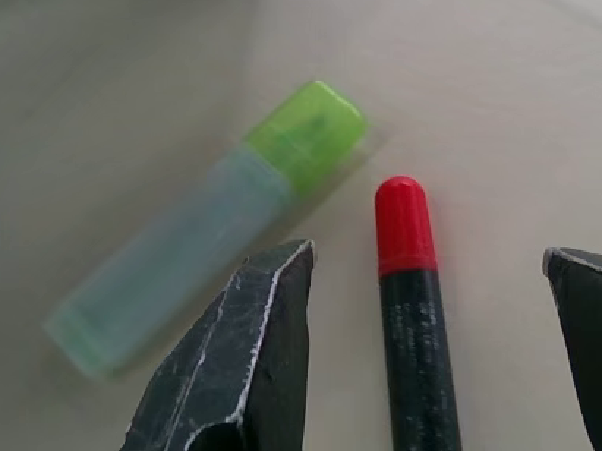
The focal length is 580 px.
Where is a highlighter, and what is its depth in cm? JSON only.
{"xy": [205, 233], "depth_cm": 16.5}
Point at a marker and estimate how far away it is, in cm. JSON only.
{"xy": [416, 331], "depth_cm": 14.9}
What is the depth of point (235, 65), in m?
0.189
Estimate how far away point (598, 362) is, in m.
0.081
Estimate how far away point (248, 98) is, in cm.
18.3
